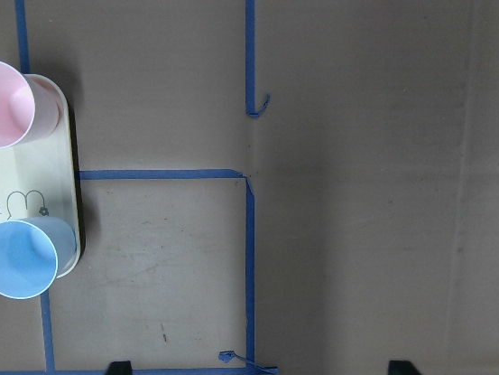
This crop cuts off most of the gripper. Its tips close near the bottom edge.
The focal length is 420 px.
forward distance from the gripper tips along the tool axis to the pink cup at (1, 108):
29.3 centimeters
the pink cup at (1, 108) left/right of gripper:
Left
